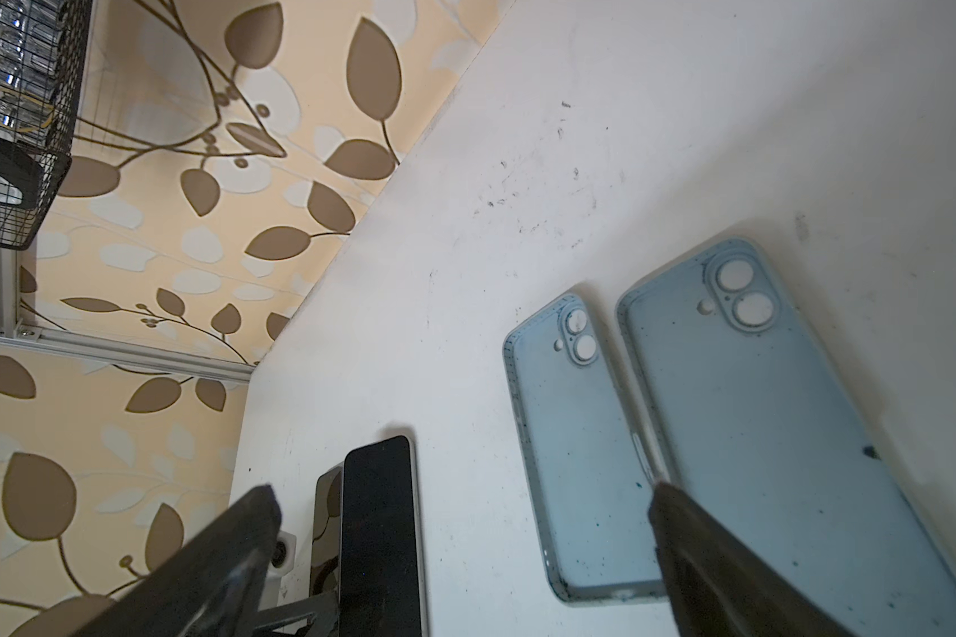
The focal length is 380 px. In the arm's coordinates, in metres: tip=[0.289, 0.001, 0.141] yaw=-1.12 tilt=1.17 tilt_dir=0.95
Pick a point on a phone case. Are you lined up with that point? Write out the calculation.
Phone case: at (590, 488)
Where the gripper would land, going straight down: (679, 510)
Gap right in the image: about -0.043 m
Gap up in the image: about 0.010 m
Image right, in the arm's axes = (cos(yaw), sin(yaw)) = (cos(-1.12), sin(-1.12)) = (0.436, -0.900)
Image up, in the arm's axes = (-sin(yaw), cos(yaw)) = (0.900, 0.436)
Move = gap right * image right + gap up * image up = -0.043 * (0.436, -0.900) + 0.010 * (0.900, 0.436) = (-0.010, 0.043) m
New position = tip + move = (0.289, 0.001) + (-0.010, 0.043) = (0.279, 0.044) m
Distance to move = sqrt((-0.010)^2 + 0.043^2) = 0.044 m
Lined up (within 0.02 m)? 0.044 >= 0.02, so no
